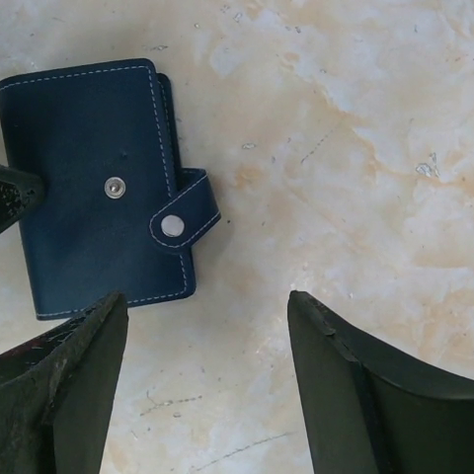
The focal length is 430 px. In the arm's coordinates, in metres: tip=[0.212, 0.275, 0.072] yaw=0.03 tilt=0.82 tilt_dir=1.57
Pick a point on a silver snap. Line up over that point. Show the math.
Silver snap: at (114, 187)
Going straight down, the gripper lands at: (207, 276)
Gap right in the image ~ -0.040 m
Gap up in the image ~ 0.041 m
Image right, in the arm's axes = (cos(yaw), sin(yaw)) = (cos(0.03), sin(0.03)) = (1.000, 0.030)
Image up, in the arm's axes = (-sin(yaw), cos(yaw)) = (-0.030, 1.000)
Move = gap right * image right + gap up * image up = -0.040 * (1.000, 0.030) + 0.041 * (-0.030, 1.000) = (-0.041, 0.040) m
New position = tip + move = (0.212, 0.275) + (-0.041, 0.040) = (0.171, 0.315) m
Length of the move = sqrt((-0.041)**2 + 0.040**2) = 0.057 m
Lined up before the move (within 0.02 m)? 0.057 >= 0.02, so no
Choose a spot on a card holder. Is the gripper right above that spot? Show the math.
Card holder: at (117, 224)
Going straight down, the gripper lands at: (207, 276)
Gap right in the image ~ -0.039 m
Gap up in the image ~ 0.025 m
Image right, in the arm's axes = (cos(yaw), sin(yaw)) = (cos(0.03), sin(0.03)) = (1.000, 0.030)
Image up, in the arm's axes = (-sin(yaw), cos(yaw)) = (-0.030, 1.000)
Move = gap right * image right + gap up * image up = -0.039 * (1.000, 0.030) + 0.025 * (-0.030, 1.000) = (-0.040, 0.024) m
New position = tip + move = (0.212, 0.275) + (-0.040, 0.024) = (0.172, 0.299) m
Length of the move = sqrt((-0.040)**2 + 0.024**2) = 0.047 m
Lined up (within 0.02 m)? 0.047 >= 0.02, so no
